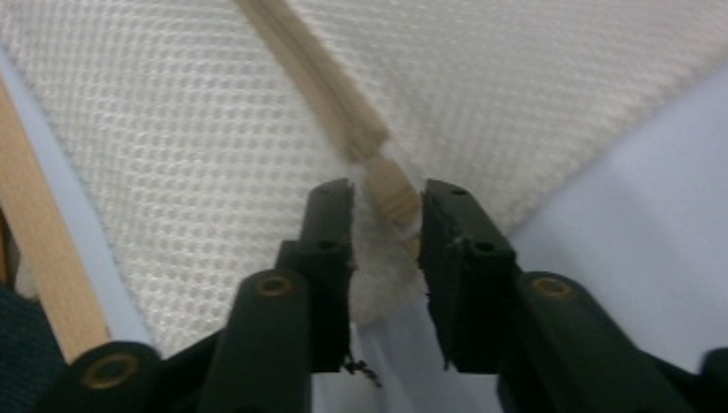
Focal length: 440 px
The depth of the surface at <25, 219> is 5.2 in.
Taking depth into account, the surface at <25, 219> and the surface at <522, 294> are 5.8 in apart.
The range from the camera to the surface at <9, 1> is 5.8 in.
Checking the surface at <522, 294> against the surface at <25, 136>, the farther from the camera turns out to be the surface at <25, 136>.
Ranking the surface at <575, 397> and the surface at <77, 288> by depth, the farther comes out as the surface at <77, 288>.
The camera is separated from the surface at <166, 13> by 5.0 in.
